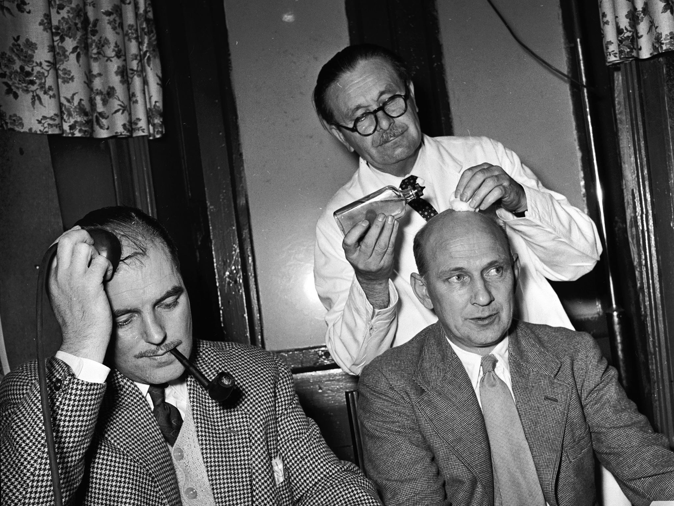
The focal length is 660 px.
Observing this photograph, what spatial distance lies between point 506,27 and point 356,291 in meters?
1.96

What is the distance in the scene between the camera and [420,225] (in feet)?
7.86

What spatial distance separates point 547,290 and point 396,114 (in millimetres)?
815

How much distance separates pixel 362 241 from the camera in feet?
6.63

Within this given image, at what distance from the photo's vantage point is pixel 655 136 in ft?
10.8

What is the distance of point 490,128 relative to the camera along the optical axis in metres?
3.44

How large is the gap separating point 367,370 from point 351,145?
886mm

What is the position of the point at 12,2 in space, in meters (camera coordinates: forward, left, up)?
(2.72, 1.34, 1.03)

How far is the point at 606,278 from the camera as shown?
3393 mm

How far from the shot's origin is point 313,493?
5.31 ft

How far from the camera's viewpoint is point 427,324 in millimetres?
2369

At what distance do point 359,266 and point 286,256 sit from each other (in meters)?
1.41

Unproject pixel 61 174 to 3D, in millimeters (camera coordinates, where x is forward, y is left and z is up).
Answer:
(2926, 1223, 346)

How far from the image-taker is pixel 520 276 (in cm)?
233

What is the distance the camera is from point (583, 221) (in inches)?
89.6

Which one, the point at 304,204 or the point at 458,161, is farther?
the point at 304,204

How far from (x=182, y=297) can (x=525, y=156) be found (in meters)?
2.36

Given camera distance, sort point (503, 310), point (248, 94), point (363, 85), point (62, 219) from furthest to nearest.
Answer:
point (248, 94) > point (62, 219) > point (363, 85) > point (503, 310)

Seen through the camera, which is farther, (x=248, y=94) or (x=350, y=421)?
(x=248, y=94)

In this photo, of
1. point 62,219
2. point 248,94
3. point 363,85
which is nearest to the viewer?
point 363,85

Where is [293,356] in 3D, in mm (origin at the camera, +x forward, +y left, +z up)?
(3379, 223, -528)

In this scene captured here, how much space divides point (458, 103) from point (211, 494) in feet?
8.06

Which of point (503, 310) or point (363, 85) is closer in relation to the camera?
point (503, 310)
